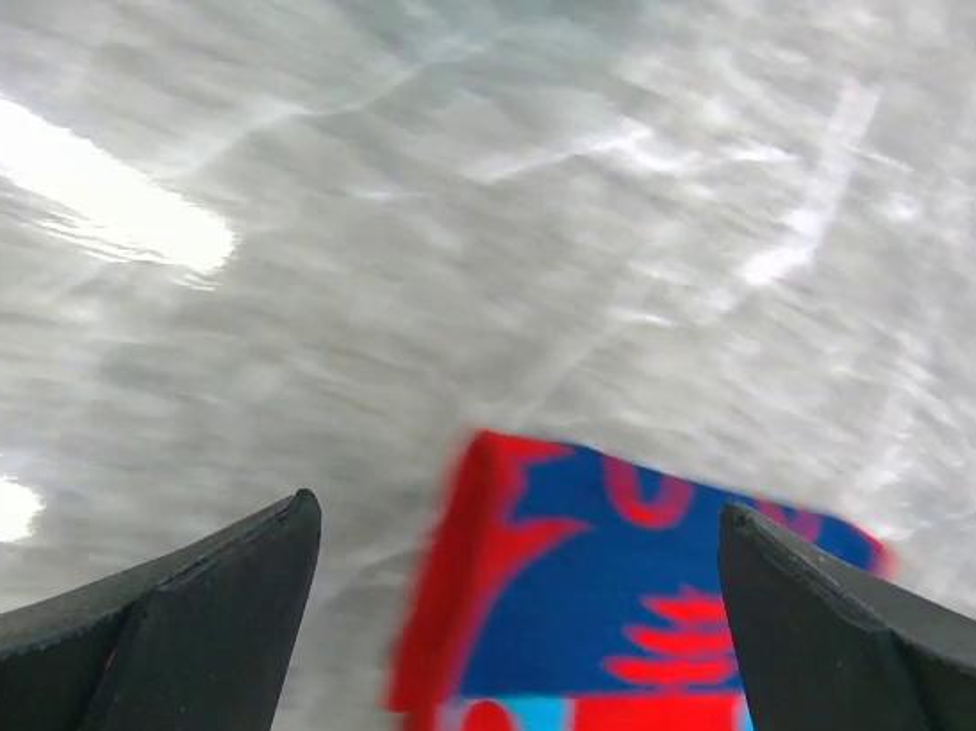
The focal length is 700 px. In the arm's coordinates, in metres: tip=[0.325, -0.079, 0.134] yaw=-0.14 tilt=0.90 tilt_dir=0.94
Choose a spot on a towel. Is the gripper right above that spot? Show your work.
Towel: at (564, 640)
Spot straight below the gripper: (355, 445)
Offset right in the picture: about 0.084 m
Offset up in the picture: about -0.088 m
Picture right, in the arm's axes = (cos(yaw), sin(yaw)) = (cos(-0.14), sin(-0.14)) = (0.990, -0.140)
Picture up, in the arm's axes = (-sin(yaw), cos(yaw)) = (0.140, 0.990)
Move = offset right * picture right + offset up * picture up = 0.084 * (0.990, -0.140) + (-0.088) * (0.140, 0.990) = (0.071, -0.099) m
Goal = tip + move = (0.325, -0.079) + (0.071, -0.099) = (0.396, -0.178) m
Length of the move = sqrt(0.071^2 + (-0.099)^2) = 0.122 m
Lined up (within 0.02 m)? 0.122 >= 0.02, so no
